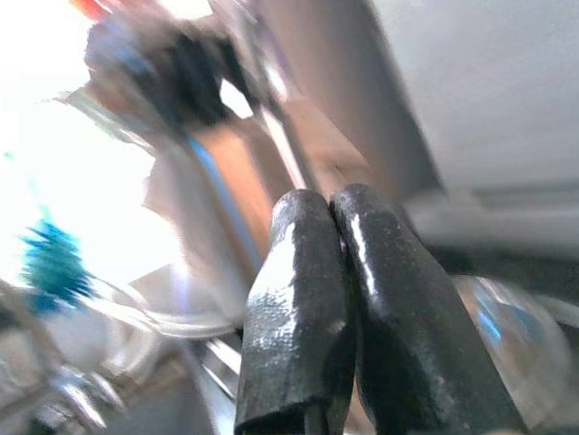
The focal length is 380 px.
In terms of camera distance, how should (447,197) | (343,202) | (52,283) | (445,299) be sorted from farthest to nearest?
(447,197) > (52,283) > (343,202) > (445,299)

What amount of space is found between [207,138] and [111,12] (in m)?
0.17

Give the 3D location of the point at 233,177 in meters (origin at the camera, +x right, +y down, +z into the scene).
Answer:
(-0.052, -0.036, 0.342)

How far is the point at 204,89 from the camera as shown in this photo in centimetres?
36.9

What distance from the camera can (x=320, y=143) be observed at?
0.45 meters

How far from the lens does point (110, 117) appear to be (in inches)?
17.40

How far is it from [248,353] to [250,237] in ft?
0.96

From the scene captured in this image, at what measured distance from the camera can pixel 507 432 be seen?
53 millimetres

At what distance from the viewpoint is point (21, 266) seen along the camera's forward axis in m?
0.35

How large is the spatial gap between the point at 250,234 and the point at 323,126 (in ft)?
0.60

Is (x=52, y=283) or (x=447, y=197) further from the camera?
(x=447, y=197)

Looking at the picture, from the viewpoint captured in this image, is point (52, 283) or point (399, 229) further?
point (52, 283)

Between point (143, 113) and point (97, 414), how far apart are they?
0.990ft

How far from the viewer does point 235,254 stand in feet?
1.18

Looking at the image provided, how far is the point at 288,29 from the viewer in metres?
0.47

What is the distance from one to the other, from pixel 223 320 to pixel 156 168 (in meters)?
0.19

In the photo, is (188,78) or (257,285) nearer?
(257,285)

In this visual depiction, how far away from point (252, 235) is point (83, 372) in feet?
0.62

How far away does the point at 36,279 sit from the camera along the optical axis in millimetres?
347

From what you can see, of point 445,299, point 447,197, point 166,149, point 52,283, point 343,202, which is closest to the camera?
point 445,299

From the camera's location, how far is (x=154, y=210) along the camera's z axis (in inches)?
17.69

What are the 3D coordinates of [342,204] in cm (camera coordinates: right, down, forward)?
(1.2, -0.3, 8.5)

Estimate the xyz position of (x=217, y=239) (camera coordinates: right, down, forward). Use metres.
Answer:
(-0.081, 0.024, 0.419)
